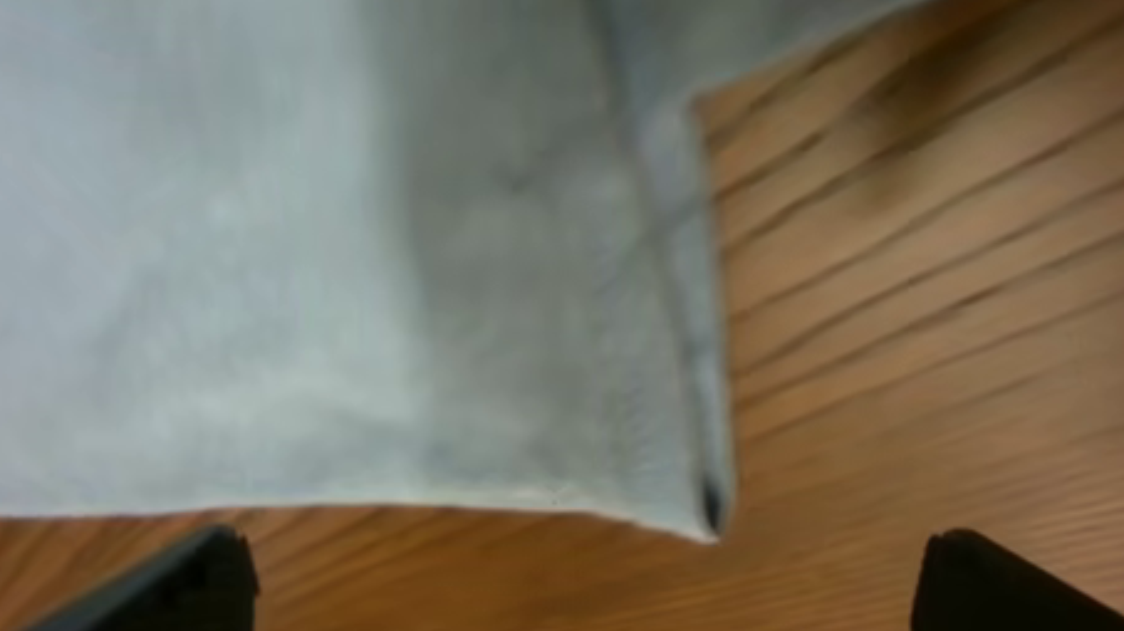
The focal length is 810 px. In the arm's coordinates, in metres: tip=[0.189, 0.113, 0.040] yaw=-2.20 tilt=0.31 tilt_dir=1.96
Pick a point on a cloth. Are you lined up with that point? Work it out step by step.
Cloth: at (258, 243)
Where the gripper would land: (635, 296)
Error right in the picture ≈ -0.068 m
Error up in the picture ≈ 0.001 m
Picture right, in the arm's axes = (cos(yaw), sin(yaw)) = (cos(-2.20), sin(-2.20)) = (-0.589, -0.808)
Picture up, in the arm's axes = (-sin(yaw), cos(yaw)) = (0.808, -0.589)
Move = error right * picture right + error up * picture up = -0.068 * (-0.589, -0.808) + 0.001 * (0.808, -0.589) = (0.041, 0.054) m
Target = tip + move = (0.189, 0.113) + (0.041, 0.054) = (0.230, 0.167) m
Length of the move = sqrt(0.041^2 + 0.054^2) = 0.068 m
Lined up (within 0.02 m)? 0.068 >= 0.02, so no
